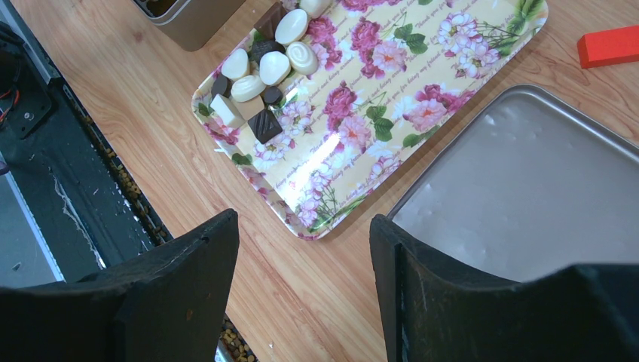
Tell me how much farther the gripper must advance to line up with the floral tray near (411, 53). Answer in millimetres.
I'd say 206 millimeters.

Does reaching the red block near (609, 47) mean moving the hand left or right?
It's right for the red block near (609, 47).

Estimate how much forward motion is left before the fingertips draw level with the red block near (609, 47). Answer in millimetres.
I'd say 163 millimeters.

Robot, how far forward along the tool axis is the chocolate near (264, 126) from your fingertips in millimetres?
I'd say 163 millimeters.

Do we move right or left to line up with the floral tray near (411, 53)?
Confirmed: right.

